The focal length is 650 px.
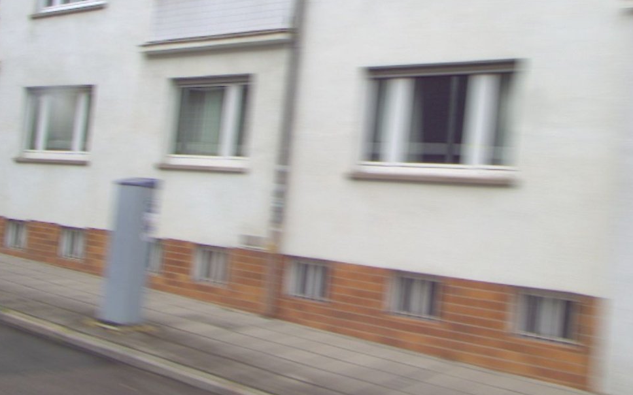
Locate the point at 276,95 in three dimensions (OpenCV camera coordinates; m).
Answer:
(-0.56, -1.41, 9.52)

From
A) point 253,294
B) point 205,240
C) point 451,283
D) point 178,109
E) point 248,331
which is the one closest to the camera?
point 451,283

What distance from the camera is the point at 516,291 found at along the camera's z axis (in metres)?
7.11

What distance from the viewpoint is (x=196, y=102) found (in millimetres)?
11113

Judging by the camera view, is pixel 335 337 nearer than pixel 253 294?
Yes

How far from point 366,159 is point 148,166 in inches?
163

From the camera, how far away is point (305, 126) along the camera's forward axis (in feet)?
30.0

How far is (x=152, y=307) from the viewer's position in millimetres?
9212

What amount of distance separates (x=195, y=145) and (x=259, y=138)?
1812 millimetres

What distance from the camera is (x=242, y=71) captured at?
9.96m

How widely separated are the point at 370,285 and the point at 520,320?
1967 mm

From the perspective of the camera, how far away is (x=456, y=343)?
7446mm

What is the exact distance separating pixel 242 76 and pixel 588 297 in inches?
232

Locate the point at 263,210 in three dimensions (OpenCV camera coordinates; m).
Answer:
(-0.76, 0.19, 9.46)

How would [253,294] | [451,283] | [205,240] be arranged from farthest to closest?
[205,240] > [253,294] > [451,283]

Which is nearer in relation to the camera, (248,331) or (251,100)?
(248,331)

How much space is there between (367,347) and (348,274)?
100 centimetres

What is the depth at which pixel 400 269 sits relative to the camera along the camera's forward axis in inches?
316

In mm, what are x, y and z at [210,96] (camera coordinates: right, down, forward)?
(-1721, -1571, 10861)

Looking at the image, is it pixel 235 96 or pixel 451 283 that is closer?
pixel 451 283

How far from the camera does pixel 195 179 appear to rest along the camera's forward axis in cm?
1035

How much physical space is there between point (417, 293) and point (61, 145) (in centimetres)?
846

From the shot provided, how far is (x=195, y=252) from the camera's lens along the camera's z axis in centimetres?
1019
